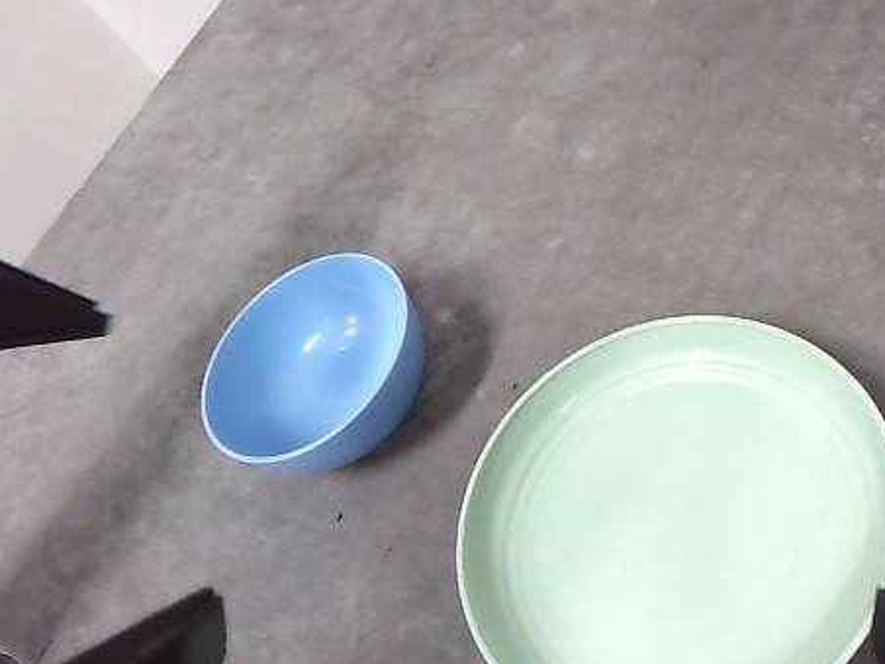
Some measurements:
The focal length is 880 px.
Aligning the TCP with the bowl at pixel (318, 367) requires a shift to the left.
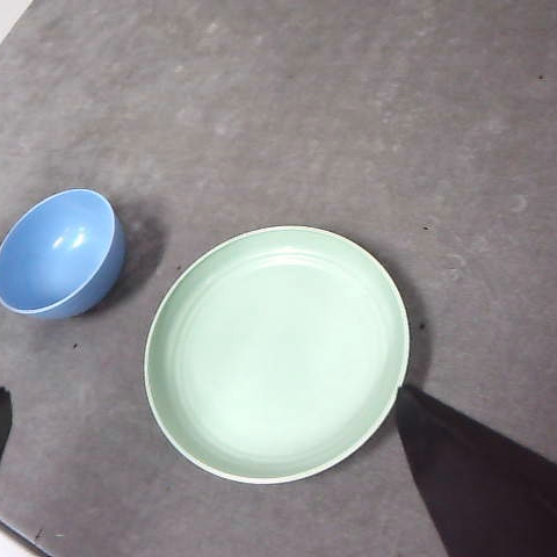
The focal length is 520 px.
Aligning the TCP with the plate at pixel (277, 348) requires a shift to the right.
